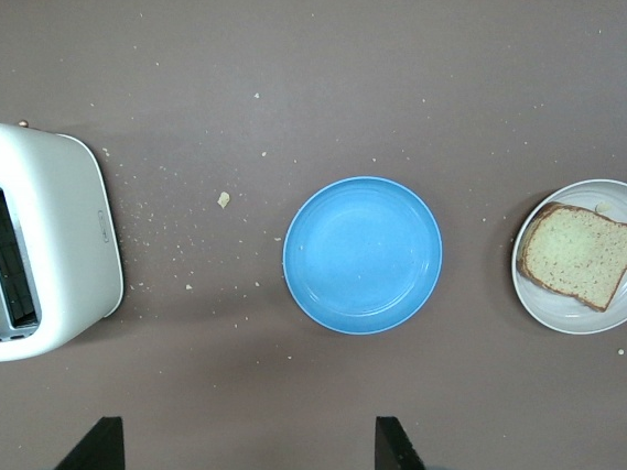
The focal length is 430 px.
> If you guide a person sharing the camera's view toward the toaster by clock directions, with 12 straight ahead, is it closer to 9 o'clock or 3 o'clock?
9 o'clock
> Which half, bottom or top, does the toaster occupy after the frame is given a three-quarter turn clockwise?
bottom
